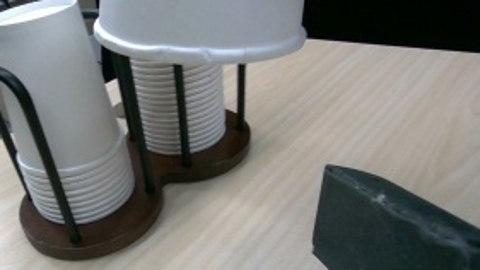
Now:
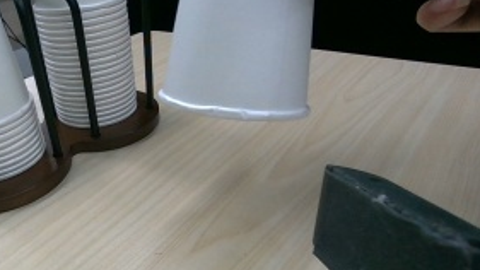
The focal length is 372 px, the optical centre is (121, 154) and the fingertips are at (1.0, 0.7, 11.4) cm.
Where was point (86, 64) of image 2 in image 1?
[181, 92]
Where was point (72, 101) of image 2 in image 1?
[162, 128]
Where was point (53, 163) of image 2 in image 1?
[147, 200]
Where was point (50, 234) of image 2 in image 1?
out of view
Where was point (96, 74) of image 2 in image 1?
[188, 99]
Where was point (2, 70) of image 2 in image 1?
[95, 110]
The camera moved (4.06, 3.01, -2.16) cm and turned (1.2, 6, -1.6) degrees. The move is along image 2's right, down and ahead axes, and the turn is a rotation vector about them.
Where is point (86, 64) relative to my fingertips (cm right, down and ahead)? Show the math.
Same point in image 1: (181, 92)
Lens distortion: small
Corrected for the turn = (181, 92) rotated by (-1.2, -6, 1.6) degrees = (143, 102)
Parallax in x = 143 − 86 = 57 px
Pixels from centre = 143 − 121 = 22 px
Depth = (focal length × move right − pixels from centre × move ahead) / parallax = (372 × 4.06 − 22 × (-2.16)) / 57 = (1510.32 − (-47.52)) / 57 = 1557.84 / 57 = 27.3 cm
Right of the camera = (x − centre x) × depth / focal length = (86 − 121) × 27.3 / 372 = -2.6 cm
Down from the camera = (y − centre y) × depth / focal length = (64 − 154) × 27.3 / 372 = -6.6 cm
From the fingertips = (right, down, depth) − fingertips = (-2.6, -6.6, 27.3) − (1.0, 0.7, 11.4) = (-3.6, -7.3, 15.9) cm
If I closed now, would that point be between the fingertips? no
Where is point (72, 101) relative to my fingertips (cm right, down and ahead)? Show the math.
Same point in image 1: (162, 128)
Lens distortion: small
Corrected for the turn = (162, 128) rotated by (-1.2, -6, 1.6) degrees = (123, 137)
Parallax in x = 123 − 72 = 51 px
Pixels from centre = 123 − 121 = 2 px
Depth = (focal length × move right − pixels from centre × move ahead) / parallax = (372 × 4.06 − 2 × (-2.16)) / 51 = (1510.32 − (-4.32)) / 51 = 1514.64 / 51 = 29.7 cm
Right of the camera = (x − centre x) × depth / focal length = (72 − 121) × 29.7 / 372 = -3.9 cm
Down from the camera = (y − centre y) × depth / focal length = (101 − 154) × 29.7 / 372 = -4.2 cm
From the fingertips = (right, down, depth) − fingertips = (-3.9, -4.2, 29.7) − (1.0, 0.7, 11.4) = (-4.9, -4.9, 18.3) cm
If I closed now, would that point be between the fingertips? no
